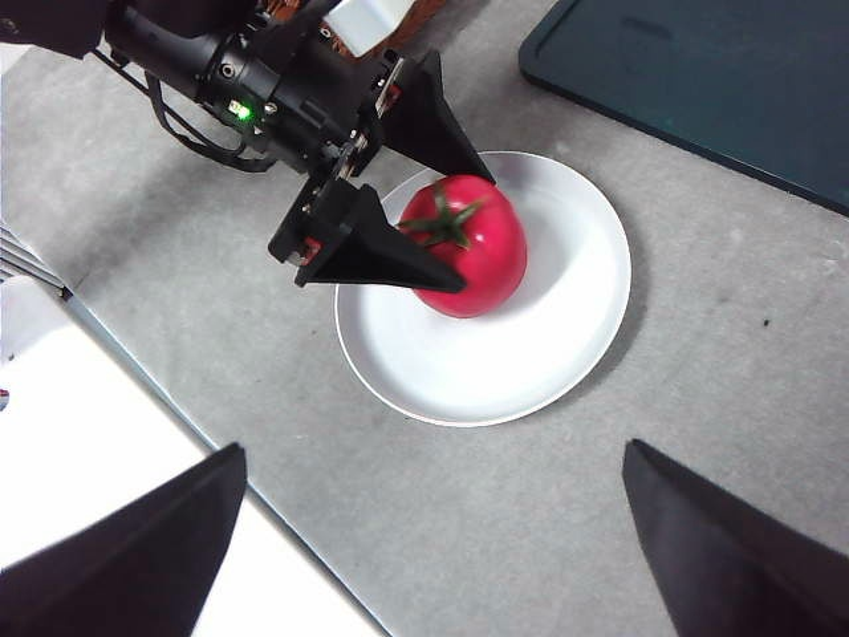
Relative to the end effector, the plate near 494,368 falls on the right.
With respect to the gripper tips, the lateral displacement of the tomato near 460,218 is 1.3 centimetres right.
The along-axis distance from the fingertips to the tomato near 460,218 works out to 21.1 centimetres.
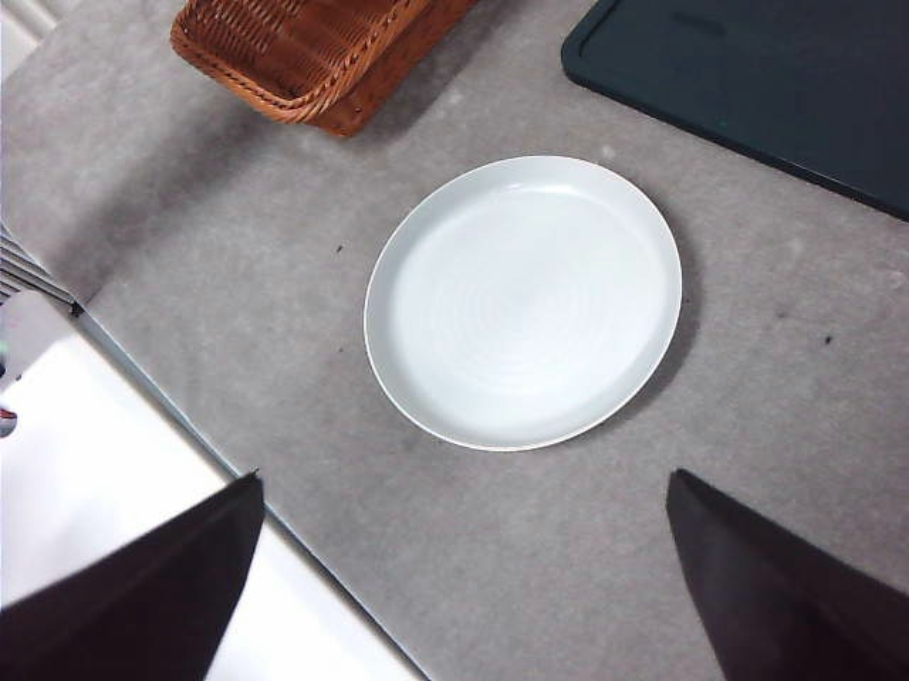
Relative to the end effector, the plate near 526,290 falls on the right.
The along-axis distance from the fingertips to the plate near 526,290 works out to 26.2 centimetres.
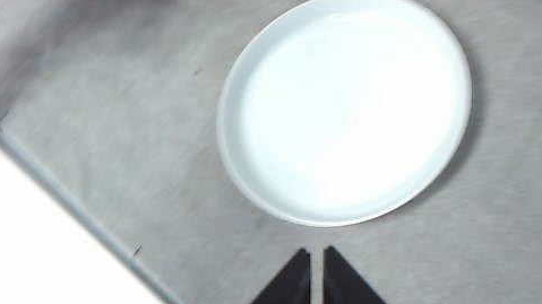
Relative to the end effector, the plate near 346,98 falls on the right.
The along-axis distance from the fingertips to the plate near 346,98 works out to 26.3 centimetres.
